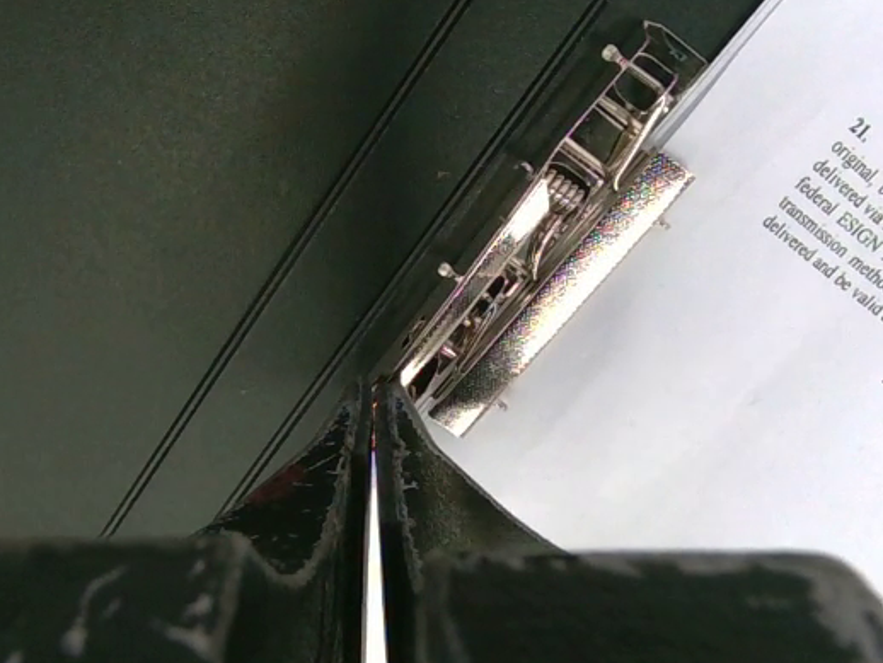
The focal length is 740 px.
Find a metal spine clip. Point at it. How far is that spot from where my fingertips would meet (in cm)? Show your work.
Where the fingertips would meet: at (376, 396), depth ~ 14.9 cm
Metal spine clip: at (599, 183), depth ~ 13.8 cm
Ahead = object depth - fingertip depth = 13.8 - 14.9 = -1.1 cm
Right of the fingertips ~ 4.2 cm
Down from the fingertips ~ -4.1 cm
Straight-line distance = sqrt(ahead**2 + right**2 + down**2) = sqrt((-1.1)**2 + 4.2**2 + (-4.1)**2) = 6.0 cm
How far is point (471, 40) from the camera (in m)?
0.128
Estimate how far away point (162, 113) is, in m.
0.132
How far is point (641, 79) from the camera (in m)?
0.128
